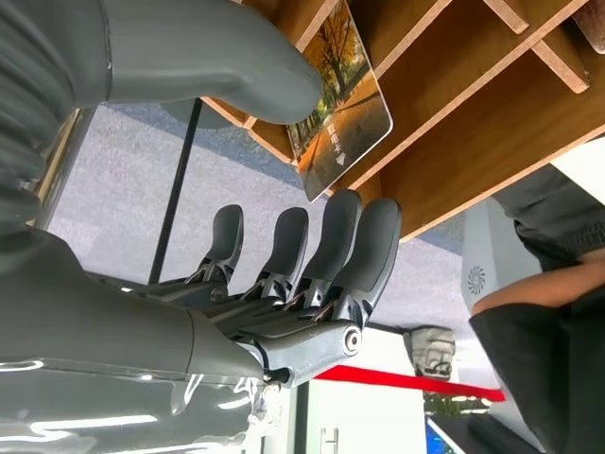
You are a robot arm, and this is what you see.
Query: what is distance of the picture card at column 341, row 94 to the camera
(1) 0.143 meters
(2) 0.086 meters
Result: 1
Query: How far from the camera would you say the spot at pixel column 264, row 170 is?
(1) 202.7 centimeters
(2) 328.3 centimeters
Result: 1
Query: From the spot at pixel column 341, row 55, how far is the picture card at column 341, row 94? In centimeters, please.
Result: 1.3 centimeters
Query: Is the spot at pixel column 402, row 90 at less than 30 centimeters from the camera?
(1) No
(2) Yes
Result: 2
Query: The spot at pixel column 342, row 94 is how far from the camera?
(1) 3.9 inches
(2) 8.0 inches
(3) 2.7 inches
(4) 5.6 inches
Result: 4
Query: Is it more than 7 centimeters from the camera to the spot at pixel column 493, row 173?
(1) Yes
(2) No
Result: 1
